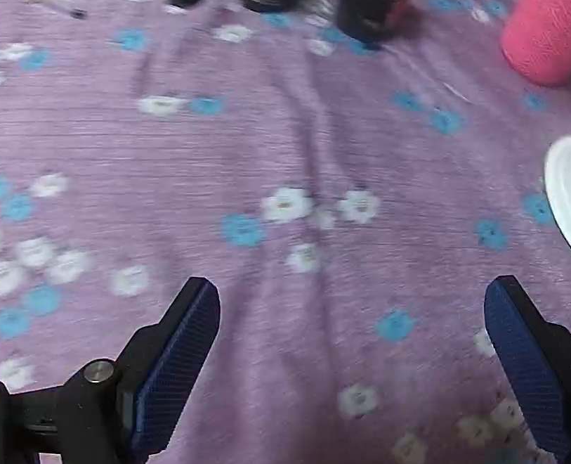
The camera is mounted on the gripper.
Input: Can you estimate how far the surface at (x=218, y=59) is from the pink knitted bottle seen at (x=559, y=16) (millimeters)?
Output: 276 millimeters.
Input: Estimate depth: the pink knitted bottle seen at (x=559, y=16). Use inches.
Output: 10.4 inches.
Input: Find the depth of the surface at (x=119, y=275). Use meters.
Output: 0.224 meters.
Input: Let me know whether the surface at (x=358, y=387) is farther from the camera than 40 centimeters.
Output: No.
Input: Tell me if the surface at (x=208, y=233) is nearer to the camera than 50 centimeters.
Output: Yes.
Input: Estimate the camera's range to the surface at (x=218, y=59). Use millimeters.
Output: 300 millimeters.
